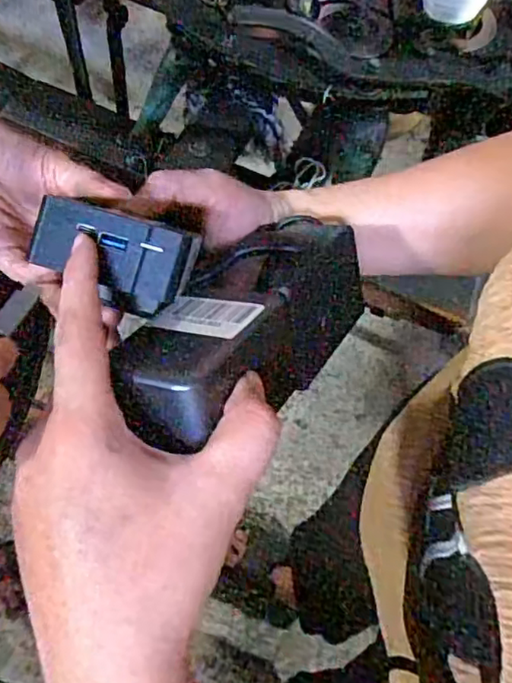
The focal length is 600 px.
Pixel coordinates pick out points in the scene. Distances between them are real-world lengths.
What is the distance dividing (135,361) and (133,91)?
1.50m

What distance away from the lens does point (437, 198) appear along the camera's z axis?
1.230 feet

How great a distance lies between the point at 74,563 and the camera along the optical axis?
20.6 cm

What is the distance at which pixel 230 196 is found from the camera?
0.34 m

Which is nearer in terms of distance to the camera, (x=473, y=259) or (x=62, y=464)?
(x=62, y=464)

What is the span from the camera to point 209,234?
1.132 ft

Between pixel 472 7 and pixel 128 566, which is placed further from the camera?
pixel 472 7

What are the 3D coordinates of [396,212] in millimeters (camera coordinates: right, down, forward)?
(85, -82, 376)

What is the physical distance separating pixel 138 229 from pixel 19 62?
1.54m

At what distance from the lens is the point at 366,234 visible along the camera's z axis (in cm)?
37.9

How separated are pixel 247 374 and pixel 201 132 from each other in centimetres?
53.7

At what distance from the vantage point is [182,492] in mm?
218

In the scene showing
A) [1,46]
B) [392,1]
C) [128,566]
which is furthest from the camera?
[1,46]

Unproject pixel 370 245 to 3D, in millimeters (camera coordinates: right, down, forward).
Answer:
(70, -63, 383)

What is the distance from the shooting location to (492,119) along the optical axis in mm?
619

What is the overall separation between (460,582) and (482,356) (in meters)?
0.12

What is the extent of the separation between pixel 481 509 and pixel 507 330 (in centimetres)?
6.9

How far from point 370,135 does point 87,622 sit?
1.786ft

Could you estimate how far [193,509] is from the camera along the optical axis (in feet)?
0.71

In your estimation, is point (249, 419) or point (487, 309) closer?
point (249, 419)

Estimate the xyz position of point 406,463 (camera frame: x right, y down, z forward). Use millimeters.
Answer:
(99, 77, 456)

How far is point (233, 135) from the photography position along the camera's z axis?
2.362 feet

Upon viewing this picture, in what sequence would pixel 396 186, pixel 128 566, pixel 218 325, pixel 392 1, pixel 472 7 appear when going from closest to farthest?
pixel 128 566 < pixel 218 325 < pixel 396 186 < pixel 472 7 < pixel 392 1
